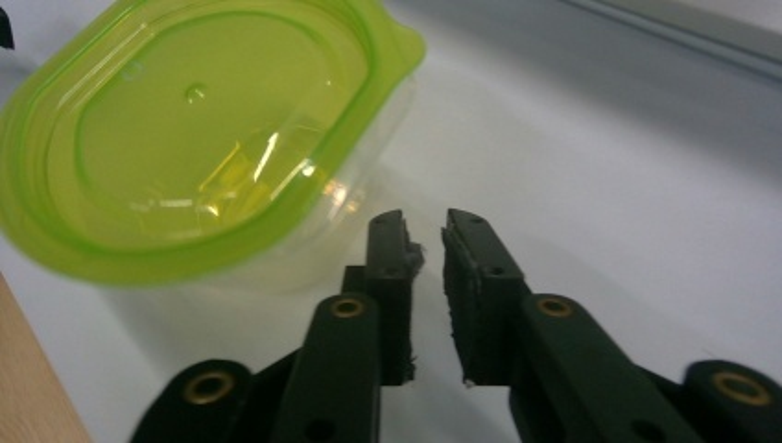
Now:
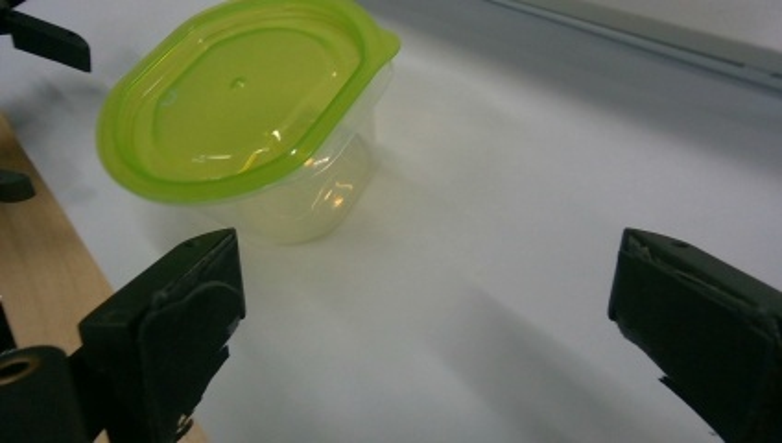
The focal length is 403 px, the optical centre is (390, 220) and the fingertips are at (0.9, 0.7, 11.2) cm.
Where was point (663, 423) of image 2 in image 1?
out of view
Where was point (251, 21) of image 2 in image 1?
[212, 1]
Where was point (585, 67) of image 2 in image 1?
[620, 70]
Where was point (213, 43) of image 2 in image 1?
[160, 29]
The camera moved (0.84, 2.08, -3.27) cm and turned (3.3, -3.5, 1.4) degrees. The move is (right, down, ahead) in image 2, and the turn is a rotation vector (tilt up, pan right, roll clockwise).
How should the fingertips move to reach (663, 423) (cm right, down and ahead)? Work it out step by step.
Same point in image 1: out of view, so can't triangulate
Depth by eye ≈ 11.9 cm
Right of the camera ≈ 8.2 cm
Down from the camera ≈ 6.1 cm
Offset = (right, down, depth) - fingertips = (8.2, 6.1, 11.9) - (0.9, 0.7, 11.2) = (7.3, 5.4, 0.7) cm
Would the fingertips close on that exact spot? no
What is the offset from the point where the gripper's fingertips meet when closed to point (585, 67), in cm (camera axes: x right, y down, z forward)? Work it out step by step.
Same point in image 1: (620, 70)
Lens distortion: small
With the camera's turn undone = (620, 70) rotated by (-3.3, 3.5, -1.4) degrees = (645, 85)
Disparity in x = 645 - 585 = 60 px
Pixels from centre = 645 - 390 = 255 px
Depth = (focal length · move right - pixels from centre · move ahead) / disparity = (403 · 0.84 - 255 · (-3.27)) / 60 = (338.52 - (-833.85)) / 60 = 1172.37 / 60 = 19.5 cm
Right of the camera ≈ 9.6 cm
Down from the camera ≈ -7.5 cm
Offset = (right, down, depth) - fingertips = (9.6, -7.5, 19.5) - (0.9, 0.7, 11.2) = (8.7, -8.2, 8.3) cm
Would the fingertips close on that exact spot? no
